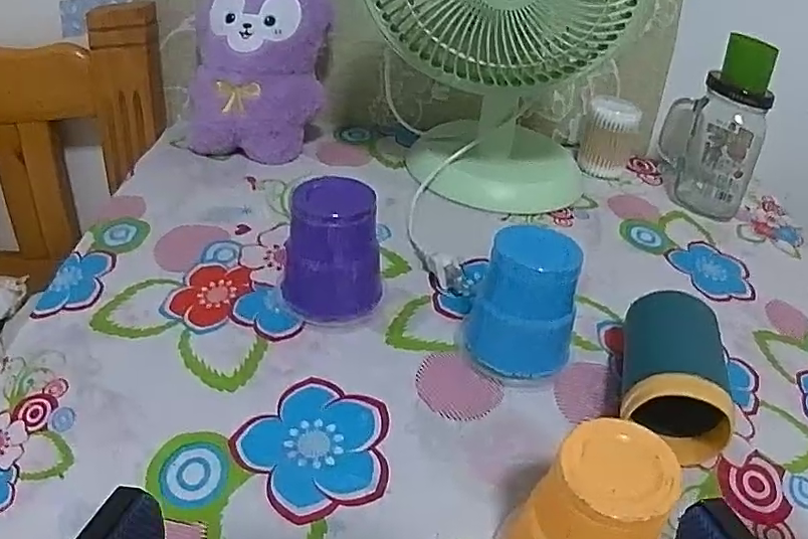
Let's figure out how wide the blue cup seen at (522, 315) is. No need to be exact.
Answer:
58 mm wide.
gripper aperture needed for the purple cup seen at (333, 251)? No need to be exact.
Answer:
58 mm wide.
If I drew a straight line from the green lid seen at (751, 60) to the purple plush toy seen at (265, 15), how long would it be? No need to be exact.
Answer:
The distance is about 458 mm.
Distance from the blue cup seen at (522, 315) to the purple cup seen at (333, 251)? No need to be exact.
Answer:
119 mm
Which has the lower depth value, the green lid seen at (751, 60) or the blue cup seen at (522, 315)?
Answer:
That's the blue cup.
